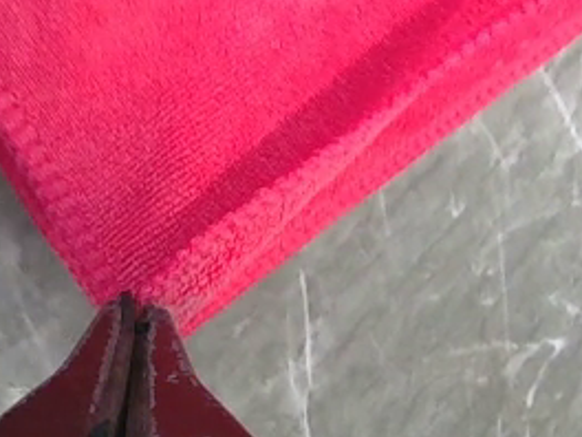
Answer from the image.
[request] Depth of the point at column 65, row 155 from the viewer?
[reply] 175 millimetres
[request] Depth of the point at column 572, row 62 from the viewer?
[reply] 245 millimetres
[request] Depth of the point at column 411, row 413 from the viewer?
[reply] 262 millimetres
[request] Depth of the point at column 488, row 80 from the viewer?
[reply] 228 millimetres
